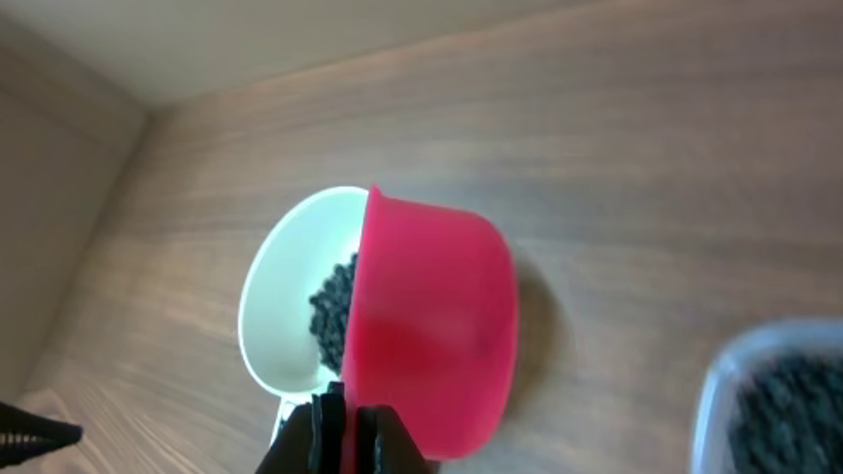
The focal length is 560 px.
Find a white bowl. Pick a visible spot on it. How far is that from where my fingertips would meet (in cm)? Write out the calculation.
Where the fingertips would meet: at (345, 432), depth ≈ 9.5 cm
White bowl: at (312, 240), depth ≈ 49.1 cm
Forward = object depth − fingertip depth = 49.1 − 9.5 = 39.6 cm
Right of the fingertips ≈ -3.0 cm
Down from the fingertips ≈ -2.4 cm
Distance = √(forward² + right² + down²) = √(39.6² + (-3.0)² + (-2.4)²) = 39.8 cm
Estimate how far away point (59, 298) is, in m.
1.034
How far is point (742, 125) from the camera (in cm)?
36.7
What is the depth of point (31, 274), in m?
1.003
